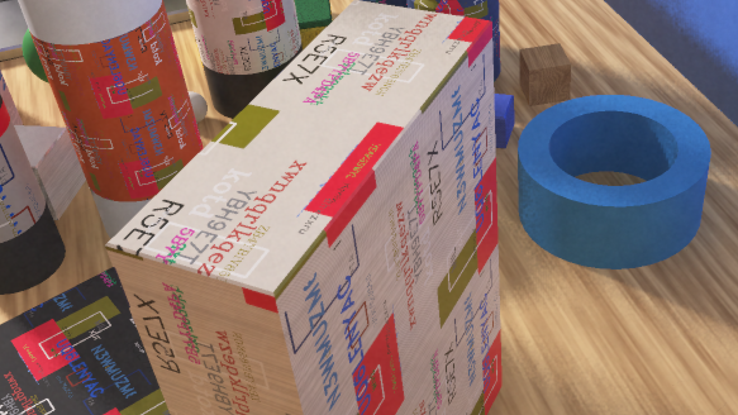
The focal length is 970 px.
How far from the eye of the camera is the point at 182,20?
2.818 feet

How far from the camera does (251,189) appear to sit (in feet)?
1.00

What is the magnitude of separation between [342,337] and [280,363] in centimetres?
3.1

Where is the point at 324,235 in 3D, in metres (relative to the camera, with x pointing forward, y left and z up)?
(0.286, 0.013, -0.008)

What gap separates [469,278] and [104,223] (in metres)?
0.30

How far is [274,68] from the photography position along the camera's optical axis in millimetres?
707

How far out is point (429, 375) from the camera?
39.8cm

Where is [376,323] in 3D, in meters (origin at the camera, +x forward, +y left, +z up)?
(0.335, -0.003, -0.040)

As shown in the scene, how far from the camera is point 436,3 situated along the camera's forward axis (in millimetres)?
675

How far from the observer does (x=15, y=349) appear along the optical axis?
55.5 cm

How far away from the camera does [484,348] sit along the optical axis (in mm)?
461

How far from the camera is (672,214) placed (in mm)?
546

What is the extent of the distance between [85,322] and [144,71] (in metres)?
0.15

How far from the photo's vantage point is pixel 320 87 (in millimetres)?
346

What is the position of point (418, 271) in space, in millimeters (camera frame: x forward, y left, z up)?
(360, -18, -24)

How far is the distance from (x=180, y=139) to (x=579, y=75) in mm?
311
